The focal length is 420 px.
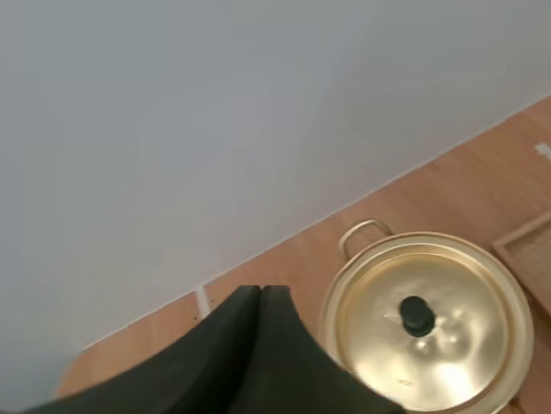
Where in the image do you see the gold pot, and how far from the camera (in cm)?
[429, 328], 32.8 cm

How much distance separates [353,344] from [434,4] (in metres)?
0.315

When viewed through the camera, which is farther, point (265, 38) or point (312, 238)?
point (312, 238)

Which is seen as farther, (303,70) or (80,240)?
(80,240)

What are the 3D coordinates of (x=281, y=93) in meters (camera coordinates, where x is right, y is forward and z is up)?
(0.006, 0.390, 0.107)

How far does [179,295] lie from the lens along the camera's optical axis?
556 millimetres

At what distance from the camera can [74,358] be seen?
0.574 m

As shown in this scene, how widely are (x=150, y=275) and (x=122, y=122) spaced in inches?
8.52

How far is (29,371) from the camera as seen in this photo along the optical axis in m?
0.571

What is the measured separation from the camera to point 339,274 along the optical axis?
0.389 metres

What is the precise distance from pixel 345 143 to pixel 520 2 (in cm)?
22.6

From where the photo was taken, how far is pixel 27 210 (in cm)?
39.6

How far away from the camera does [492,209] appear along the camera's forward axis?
448 millimetres

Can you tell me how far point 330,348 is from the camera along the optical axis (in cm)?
35.2

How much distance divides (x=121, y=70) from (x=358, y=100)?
22.4cm

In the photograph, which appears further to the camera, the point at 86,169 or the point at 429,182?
the point at 429,182

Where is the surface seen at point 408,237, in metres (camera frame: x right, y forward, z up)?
(0.125, 0.385, -0.028)

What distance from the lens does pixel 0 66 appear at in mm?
305
